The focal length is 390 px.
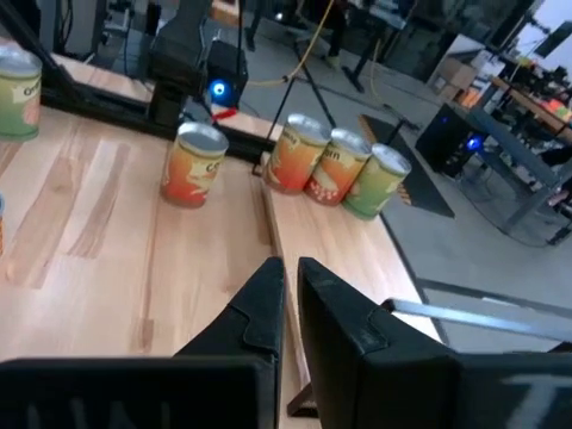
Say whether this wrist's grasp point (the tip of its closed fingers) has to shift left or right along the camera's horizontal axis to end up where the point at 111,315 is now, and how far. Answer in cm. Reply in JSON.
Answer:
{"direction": "left", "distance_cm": 17.4}

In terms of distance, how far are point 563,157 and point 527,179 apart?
305 millimetres

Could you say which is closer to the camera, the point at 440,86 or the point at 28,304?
the point at 28,304

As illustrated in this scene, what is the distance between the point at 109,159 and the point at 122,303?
246mm

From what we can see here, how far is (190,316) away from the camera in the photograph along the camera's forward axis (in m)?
0.407

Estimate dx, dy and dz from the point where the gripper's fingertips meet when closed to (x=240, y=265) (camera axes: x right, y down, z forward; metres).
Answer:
(-0.063, 0.046, 0.385)

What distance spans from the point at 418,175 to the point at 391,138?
16.80 inches

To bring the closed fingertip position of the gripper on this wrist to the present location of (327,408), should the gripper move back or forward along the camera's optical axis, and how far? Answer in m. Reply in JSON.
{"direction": "back", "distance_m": 0.031}

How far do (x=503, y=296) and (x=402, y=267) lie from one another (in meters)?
2.062

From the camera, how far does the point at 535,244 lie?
9.929 ft

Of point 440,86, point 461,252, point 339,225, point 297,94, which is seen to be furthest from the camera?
point 440,86

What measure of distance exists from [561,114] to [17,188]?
340.3cm

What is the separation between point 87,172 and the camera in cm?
50.3

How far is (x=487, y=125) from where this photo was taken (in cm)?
320.6

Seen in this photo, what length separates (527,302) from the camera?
2.343m

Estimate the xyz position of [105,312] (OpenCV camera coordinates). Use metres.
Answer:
(-0.175, 0.095, 0.369)

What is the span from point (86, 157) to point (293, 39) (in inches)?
179.00

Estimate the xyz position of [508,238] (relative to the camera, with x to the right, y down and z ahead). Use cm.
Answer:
(161.1, 17.8, 292.5)

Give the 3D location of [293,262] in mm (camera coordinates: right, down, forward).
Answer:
(9, 58, 477)

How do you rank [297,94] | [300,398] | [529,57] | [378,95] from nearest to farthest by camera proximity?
[300,398] < [297,94] < [529,57] < [378,95]

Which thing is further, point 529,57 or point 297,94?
point 529,57

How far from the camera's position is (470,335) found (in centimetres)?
193.1

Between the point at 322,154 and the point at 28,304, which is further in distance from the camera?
the point at 322,154

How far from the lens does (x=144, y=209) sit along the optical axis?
1.630ft

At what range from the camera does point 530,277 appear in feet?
8.546

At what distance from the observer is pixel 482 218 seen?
300.7 centimetres

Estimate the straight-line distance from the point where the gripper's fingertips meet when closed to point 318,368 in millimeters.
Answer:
30
